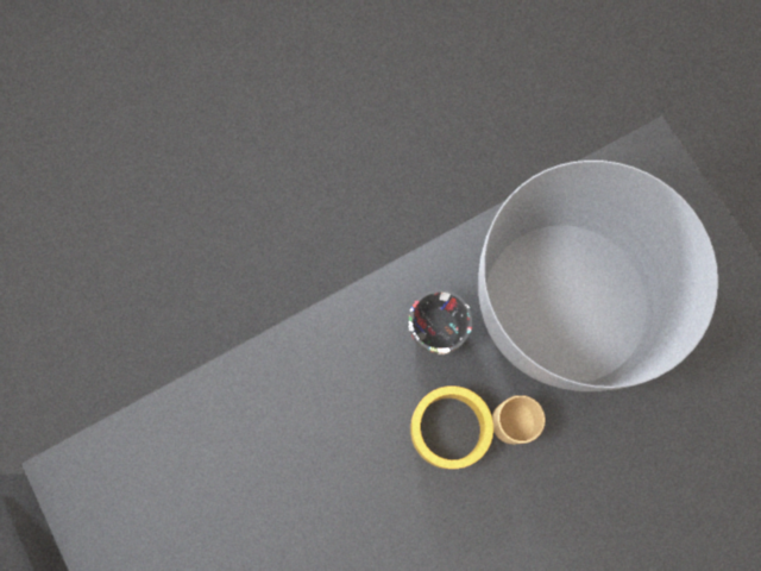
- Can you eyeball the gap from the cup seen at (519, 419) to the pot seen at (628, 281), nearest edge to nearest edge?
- Approximately 1 inch
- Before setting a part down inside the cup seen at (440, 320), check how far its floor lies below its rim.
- Approximately 2 inches
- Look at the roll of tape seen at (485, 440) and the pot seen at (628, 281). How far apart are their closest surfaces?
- Approximately 2 inches
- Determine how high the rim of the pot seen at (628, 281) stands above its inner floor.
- Approximately 6 inches
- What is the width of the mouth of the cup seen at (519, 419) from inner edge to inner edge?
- Approximately 2 inches
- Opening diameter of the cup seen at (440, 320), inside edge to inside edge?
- Approximately 3 inches
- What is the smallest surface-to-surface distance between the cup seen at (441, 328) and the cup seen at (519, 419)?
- Approximately 3 inches
